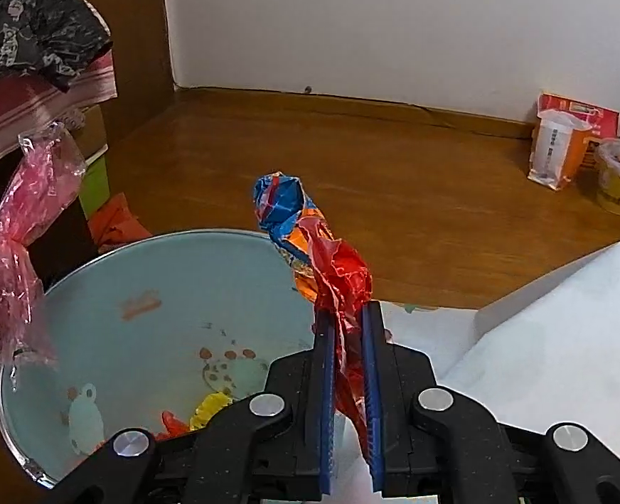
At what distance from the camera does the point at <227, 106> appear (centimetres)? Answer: About 212.2 centimetres.
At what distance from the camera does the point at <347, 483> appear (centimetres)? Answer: About 17.1 centimetres.
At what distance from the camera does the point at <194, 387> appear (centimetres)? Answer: About 38.5 centimetres.
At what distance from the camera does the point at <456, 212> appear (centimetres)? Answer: About 136.6 centimetres.
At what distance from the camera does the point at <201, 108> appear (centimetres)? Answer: About 213.2 centimetres.
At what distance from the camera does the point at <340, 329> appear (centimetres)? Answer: About 11.3 centimetres.
